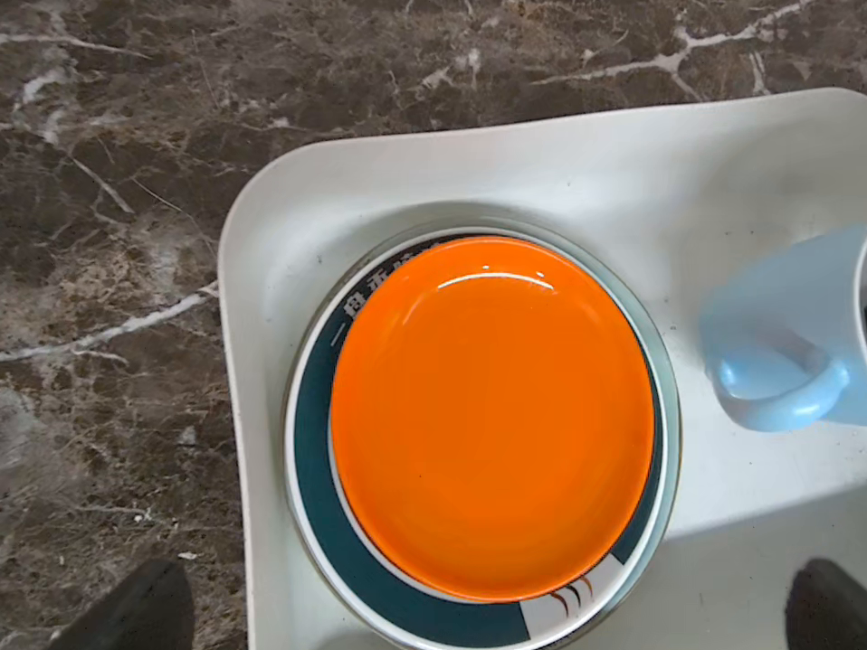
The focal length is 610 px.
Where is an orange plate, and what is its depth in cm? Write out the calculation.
Pixel: (492, 387)
Edges: (330, 419), (652, 419)
Apparent span = 652 - 330 = 322 px
Real span: about 15.1 cm
Depth = focal length * real span / apparent span = 610 * 15.1 / 322 = 28.6 cm
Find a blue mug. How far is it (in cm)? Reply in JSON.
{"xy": [800, 368], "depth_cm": 27.0}
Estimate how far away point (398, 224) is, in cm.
34.4
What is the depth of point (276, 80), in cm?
36.0
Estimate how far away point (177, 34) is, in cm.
35.6
